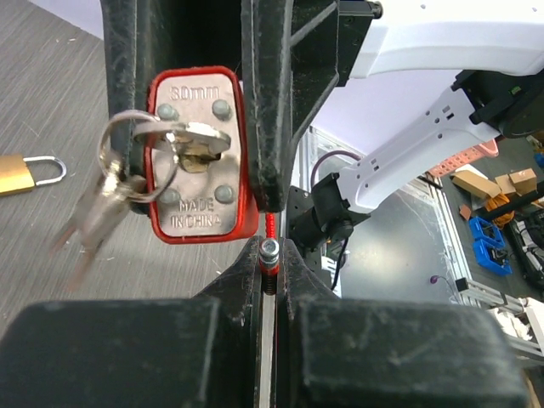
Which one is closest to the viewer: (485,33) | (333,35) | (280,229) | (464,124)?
(333,35)

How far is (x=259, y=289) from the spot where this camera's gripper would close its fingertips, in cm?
5.8

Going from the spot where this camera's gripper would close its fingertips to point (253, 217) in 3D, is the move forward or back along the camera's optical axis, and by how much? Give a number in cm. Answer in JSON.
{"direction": "back", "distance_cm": 8.0}

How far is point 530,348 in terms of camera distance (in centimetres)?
80.3

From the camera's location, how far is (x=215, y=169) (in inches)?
2.43

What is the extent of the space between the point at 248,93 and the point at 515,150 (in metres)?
5.683

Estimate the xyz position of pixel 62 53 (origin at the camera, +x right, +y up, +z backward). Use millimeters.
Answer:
(-329, 239, -518)

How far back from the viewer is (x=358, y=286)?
0.619 metres

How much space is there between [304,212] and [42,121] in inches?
16.26

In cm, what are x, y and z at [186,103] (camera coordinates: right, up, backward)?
(-1.6, 1.9, -6.2)

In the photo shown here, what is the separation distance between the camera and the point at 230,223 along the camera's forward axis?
0.208 feet

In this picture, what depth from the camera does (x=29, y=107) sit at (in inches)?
17.54

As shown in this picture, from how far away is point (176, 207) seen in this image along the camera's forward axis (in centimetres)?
6.4

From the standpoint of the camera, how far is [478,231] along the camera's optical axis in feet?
9.581

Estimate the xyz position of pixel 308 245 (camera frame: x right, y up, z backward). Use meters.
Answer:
(0.061, -0.069, -0.573)

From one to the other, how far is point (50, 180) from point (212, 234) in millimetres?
435

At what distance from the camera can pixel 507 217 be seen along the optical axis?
3.255 m

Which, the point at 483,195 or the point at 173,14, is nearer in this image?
the point at 173,14

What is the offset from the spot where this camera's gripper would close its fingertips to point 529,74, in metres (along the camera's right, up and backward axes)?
(0.227, 0.131, -0.139)

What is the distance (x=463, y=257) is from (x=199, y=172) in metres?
0.996

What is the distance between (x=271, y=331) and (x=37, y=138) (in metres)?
0.409

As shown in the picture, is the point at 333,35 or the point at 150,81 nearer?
the point at 150,81

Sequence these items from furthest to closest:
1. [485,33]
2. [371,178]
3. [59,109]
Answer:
[59,109] > [371,178] > [485,33]

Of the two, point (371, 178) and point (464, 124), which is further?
point (371, 178)

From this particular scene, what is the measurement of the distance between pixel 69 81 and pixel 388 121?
2.109 feet

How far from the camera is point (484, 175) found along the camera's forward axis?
357.3 cm

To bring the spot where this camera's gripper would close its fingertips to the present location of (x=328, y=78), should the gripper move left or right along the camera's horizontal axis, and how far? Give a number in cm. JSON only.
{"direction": "right", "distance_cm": 2.2}
